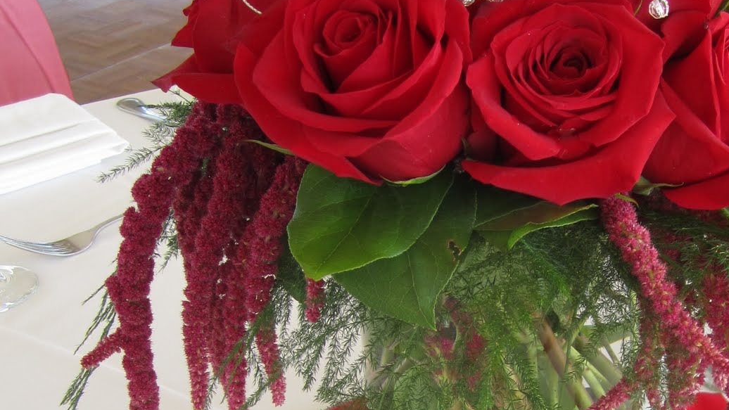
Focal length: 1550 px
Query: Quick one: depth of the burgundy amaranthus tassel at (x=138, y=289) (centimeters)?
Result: 73.3 cm
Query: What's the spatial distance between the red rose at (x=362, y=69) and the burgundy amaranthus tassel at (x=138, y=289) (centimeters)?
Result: 16.8 cm
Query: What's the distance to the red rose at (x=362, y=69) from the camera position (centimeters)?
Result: 65.3 cm
